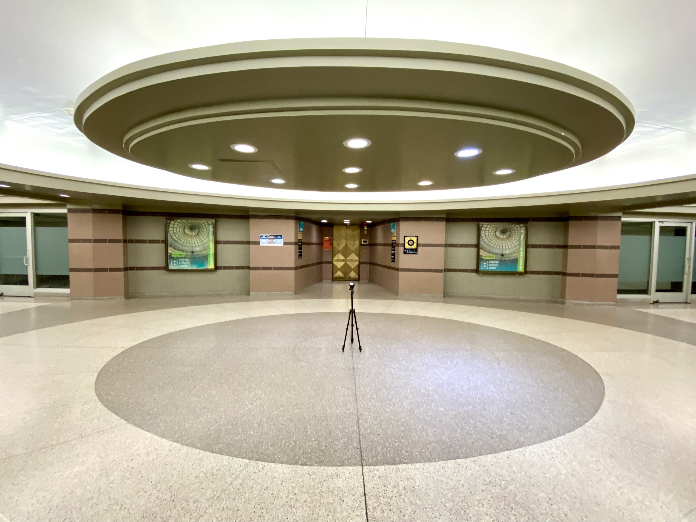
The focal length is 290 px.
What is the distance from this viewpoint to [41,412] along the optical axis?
9.66ft

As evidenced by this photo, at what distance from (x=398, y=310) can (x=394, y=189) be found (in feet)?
11.0

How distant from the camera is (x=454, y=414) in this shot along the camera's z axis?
9.77 ft

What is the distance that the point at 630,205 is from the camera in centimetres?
809

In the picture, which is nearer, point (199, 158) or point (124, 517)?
point (124, 517)

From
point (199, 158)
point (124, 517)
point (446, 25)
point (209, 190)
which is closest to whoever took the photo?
point (124, 517)

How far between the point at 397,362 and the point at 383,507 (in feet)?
8.24

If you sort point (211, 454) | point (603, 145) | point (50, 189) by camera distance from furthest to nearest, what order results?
point (50, 189) > point (603, 145) > point (211, 454)

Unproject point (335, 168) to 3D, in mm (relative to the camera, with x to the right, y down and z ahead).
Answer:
(-221, -1572, 4910)

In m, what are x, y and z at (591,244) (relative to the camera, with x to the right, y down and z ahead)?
(7.82, -0.53, 9.23)

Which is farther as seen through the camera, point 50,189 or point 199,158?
point 50,189

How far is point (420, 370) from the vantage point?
404cm

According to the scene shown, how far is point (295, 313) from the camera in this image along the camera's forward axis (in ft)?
24.8

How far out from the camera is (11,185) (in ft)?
20.6

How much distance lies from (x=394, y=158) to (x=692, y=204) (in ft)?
35.3

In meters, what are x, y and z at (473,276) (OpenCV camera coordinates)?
(4.60, 0.57, 10.55)

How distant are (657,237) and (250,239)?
1414 centimetres

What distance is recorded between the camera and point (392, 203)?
9.52 meters

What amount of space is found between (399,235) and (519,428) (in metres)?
8.30

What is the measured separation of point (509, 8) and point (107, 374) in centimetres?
615

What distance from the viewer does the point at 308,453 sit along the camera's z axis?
7.80 feet

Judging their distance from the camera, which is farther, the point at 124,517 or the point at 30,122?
the point at 30,122

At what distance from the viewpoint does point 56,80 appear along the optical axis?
361cm
